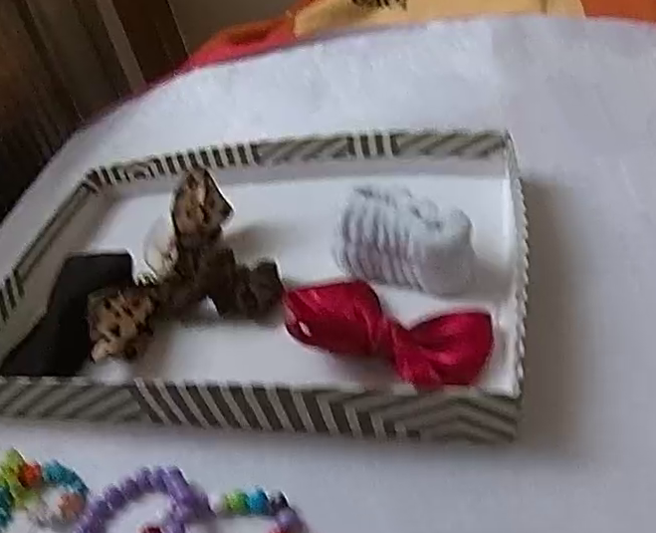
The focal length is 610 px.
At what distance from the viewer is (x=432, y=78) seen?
472 mm

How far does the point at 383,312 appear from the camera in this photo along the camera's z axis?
1.080 feet

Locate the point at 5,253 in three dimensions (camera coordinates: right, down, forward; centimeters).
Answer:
(-27.4, -2.6, 47.7)

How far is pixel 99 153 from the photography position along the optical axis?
0.552 m

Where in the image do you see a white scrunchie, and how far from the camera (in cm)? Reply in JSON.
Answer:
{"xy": [405, 239], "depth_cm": 31.6}

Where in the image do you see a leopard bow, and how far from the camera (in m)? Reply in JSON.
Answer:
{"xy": [166, 294], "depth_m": 0.348}

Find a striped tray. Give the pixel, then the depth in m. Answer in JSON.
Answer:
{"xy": [246, 403], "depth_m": 0.268}

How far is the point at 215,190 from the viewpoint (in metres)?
0.397

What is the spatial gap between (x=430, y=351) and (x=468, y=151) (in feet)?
0.589

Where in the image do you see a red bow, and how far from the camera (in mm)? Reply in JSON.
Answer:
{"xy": [395, 334], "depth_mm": 286}

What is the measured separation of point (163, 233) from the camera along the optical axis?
430mm

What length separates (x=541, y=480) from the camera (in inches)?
9.28

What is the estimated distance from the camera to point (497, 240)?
1.188 ft

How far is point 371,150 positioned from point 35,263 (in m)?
0.250

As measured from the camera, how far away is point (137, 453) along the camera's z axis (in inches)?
11.21

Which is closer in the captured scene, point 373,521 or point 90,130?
point 373,521

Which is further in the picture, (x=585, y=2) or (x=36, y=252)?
(x=585, y=2)

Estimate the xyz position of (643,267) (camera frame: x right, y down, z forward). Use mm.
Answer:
(183, -10, 327)

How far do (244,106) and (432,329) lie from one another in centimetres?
30.4

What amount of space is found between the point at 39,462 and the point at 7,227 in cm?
29.6

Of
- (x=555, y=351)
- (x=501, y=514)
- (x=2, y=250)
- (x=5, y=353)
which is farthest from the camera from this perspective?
(x=2, y=250)
